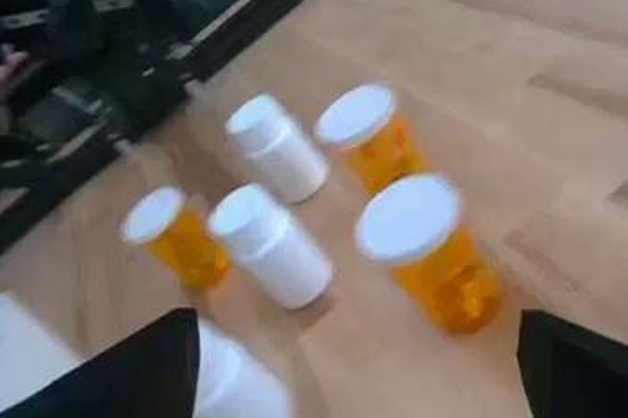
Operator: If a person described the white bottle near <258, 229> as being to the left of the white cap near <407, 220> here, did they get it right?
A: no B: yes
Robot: B
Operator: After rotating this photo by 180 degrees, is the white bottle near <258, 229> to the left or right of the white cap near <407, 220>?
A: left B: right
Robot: B
